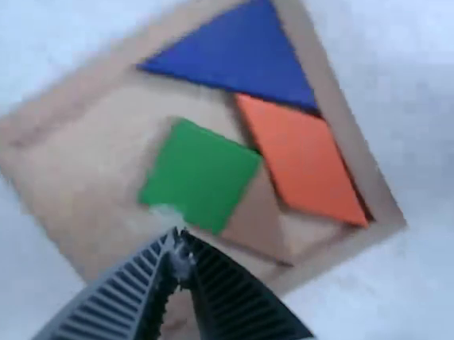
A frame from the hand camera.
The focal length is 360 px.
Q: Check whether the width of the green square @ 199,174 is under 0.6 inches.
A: No.
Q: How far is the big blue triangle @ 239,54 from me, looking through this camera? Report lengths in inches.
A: Roughly 4.8 inches.
